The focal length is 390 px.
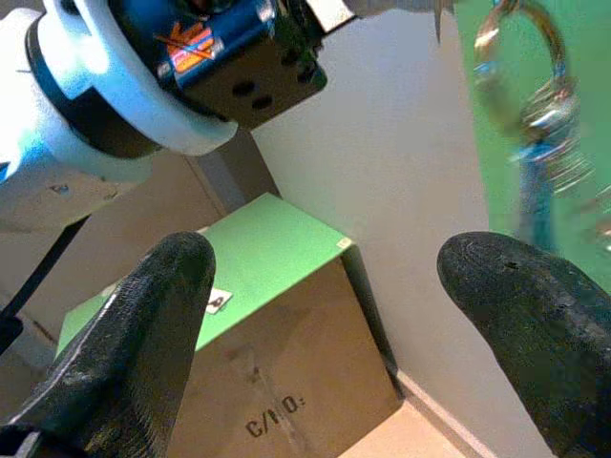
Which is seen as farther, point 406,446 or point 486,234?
point 406,446

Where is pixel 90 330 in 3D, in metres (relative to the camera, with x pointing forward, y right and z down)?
(0.063, -0.035, 0.017)

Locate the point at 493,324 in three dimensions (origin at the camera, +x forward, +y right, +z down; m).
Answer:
(0.083, 0.041, 0.022)

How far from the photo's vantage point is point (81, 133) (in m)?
0.114

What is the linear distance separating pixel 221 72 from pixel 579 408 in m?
0.096

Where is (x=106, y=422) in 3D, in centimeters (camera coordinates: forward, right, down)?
(5.5, -2.8, 2.8)

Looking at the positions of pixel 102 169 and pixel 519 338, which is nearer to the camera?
pixel 519 338

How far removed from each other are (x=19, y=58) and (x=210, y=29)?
65 mm

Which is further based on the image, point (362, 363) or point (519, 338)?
point (362, 363)

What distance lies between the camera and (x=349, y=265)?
0.803 meters

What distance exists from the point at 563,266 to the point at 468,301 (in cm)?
2.3

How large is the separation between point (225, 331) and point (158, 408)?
24.70 inches

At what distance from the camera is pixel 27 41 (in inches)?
4.35

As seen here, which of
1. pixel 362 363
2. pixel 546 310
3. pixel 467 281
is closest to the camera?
pixel 546 310

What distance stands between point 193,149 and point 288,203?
2.758ft

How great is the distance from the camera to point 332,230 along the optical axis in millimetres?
770

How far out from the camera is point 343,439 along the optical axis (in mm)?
858

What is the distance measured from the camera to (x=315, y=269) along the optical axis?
27.23 inches

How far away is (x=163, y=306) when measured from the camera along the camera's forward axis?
0.070 meters

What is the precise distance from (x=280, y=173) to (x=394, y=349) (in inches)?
18.45

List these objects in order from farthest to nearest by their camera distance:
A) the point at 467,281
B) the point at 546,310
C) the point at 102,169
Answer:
the point at 102,169 > the point at 467,281 > the point at 546,310

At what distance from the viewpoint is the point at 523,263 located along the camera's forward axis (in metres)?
0.076

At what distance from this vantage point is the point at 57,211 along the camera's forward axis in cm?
13.6
